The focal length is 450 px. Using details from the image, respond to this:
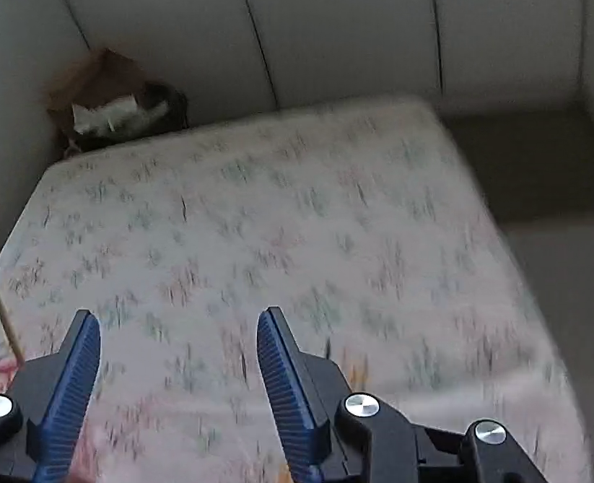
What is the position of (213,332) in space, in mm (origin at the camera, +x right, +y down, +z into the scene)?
(-73, 82, 388)

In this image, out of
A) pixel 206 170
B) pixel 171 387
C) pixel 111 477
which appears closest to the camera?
pixel 111 477

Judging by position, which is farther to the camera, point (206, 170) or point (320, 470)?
point (206, 170)

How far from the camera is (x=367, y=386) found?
332 mm

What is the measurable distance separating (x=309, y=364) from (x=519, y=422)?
26.6cm

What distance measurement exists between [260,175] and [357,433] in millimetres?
456

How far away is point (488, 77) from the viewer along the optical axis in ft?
3.101

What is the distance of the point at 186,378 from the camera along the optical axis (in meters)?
0.359

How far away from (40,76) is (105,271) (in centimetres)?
54.1

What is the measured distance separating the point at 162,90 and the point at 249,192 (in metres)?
0.417

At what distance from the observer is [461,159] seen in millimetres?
494

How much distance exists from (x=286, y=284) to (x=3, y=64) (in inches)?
25.88

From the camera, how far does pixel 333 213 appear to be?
1.510 feet

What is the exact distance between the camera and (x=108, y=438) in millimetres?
324

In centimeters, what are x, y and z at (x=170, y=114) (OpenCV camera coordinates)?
(-21.9, -22.7, 74.5)

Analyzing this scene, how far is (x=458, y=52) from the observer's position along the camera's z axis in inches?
35.55

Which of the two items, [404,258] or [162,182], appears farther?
[162,182]

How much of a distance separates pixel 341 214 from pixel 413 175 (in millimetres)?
96

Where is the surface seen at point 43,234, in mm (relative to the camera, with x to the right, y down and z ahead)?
(-326, -7, 511)

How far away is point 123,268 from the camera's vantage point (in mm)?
457

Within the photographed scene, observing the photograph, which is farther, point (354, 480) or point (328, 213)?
point (328, 213)

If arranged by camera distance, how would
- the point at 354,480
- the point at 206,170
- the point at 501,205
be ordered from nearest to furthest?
1. the point at 354,480
2. the point at 206,170
3. the point at 501,205

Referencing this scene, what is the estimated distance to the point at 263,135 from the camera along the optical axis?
0.568 meters
